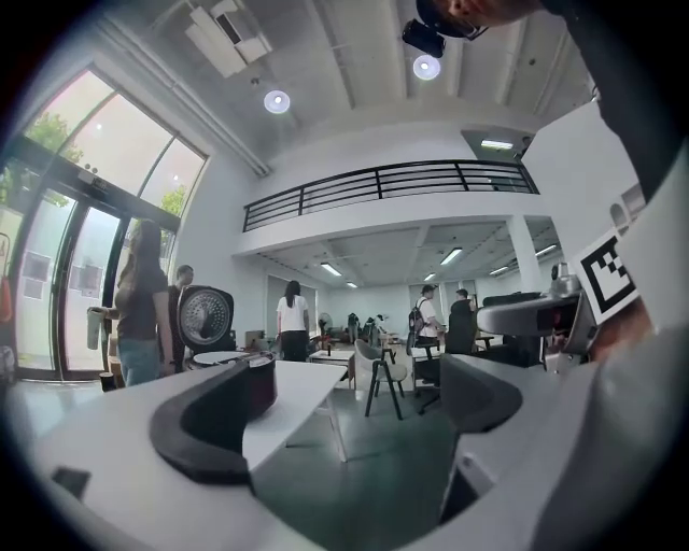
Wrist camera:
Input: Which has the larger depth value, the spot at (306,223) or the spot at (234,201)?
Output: spot at (234,201)
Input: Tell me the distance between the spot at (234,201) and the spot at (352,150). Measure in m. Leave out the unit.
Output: 2.85
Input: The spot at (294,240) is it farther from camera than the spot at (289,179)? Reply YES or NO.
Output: NO
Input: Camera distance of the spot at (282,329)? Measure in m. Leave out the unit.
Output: 2.02
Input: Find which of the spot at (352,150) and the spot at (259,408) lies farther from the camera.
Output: spot at (352,150)
